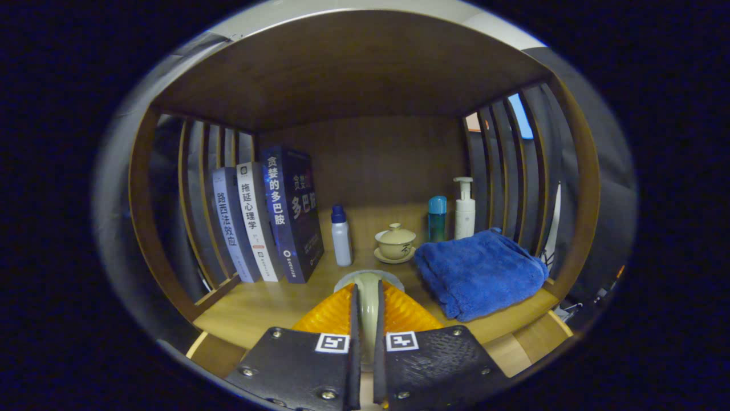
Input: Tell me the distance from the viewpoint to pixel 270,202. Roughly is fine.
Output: Approx. 27 centimetres
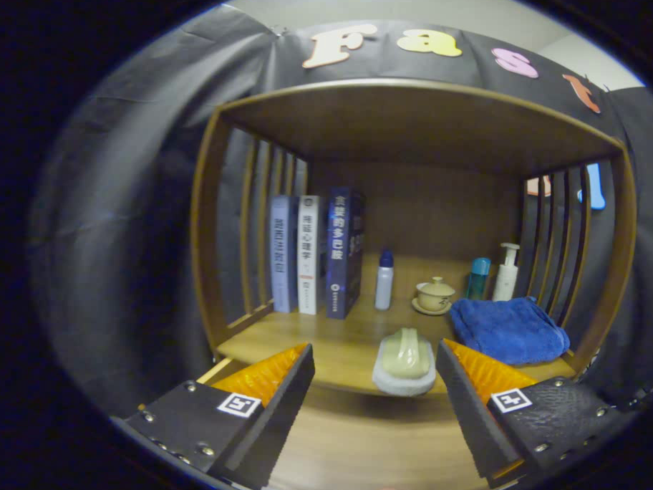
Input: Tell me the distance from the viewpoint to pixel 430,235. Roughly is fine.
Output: Approx. 51 centimetres
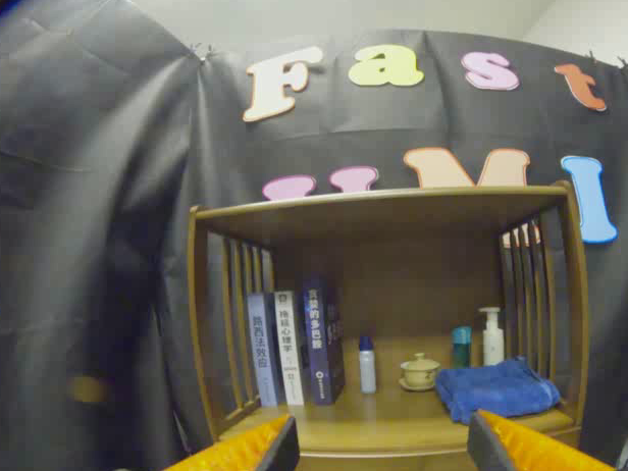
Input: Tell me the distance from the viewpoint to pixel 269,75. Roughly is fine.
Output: Approx. 163 centimetres
